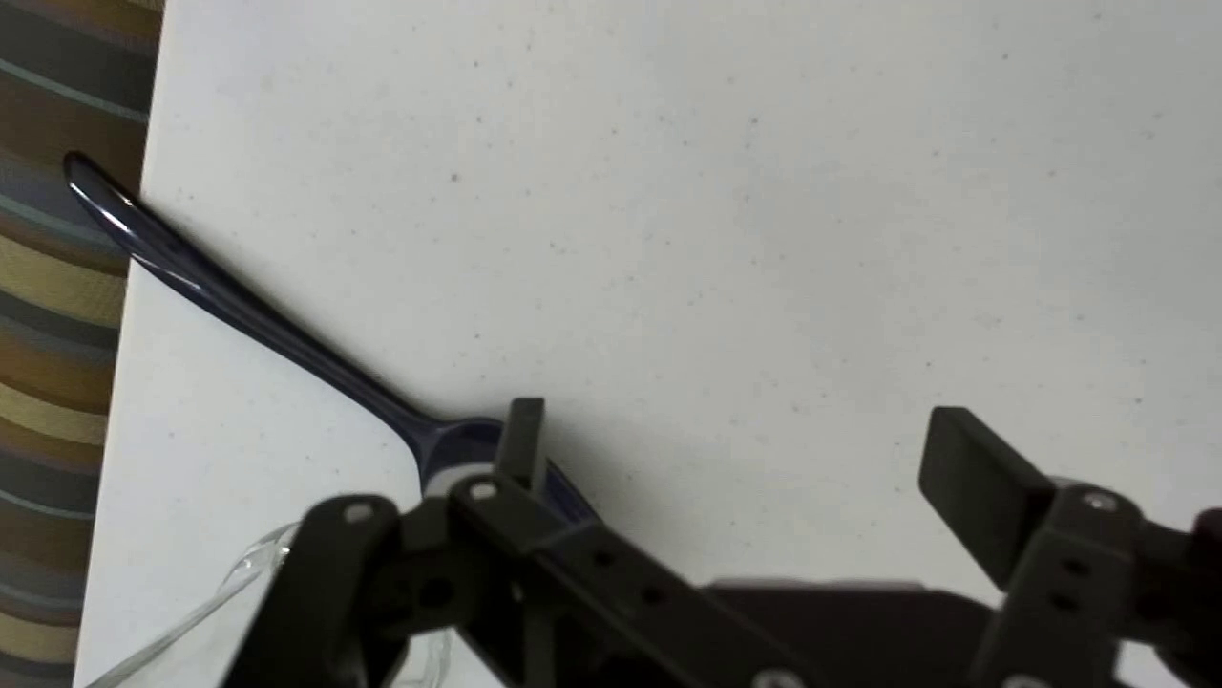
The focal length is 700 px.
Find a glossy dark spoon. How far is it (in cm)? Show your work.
Pixel: (447, 442)
Edge pixels: (102, 227), (473, 464)
Size in the image = sqrt((473 - 102)^2 + (464 - 227)^2) = 440 px
True size: about 15.1 cm
Depth = focal length * true size / size in the image = 700 * 15.1 / 440 = 24.0 cm
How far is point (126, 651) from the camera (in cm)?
29.6
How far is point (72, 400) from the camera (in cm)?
33.7
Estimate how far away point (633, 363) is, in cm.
21.7
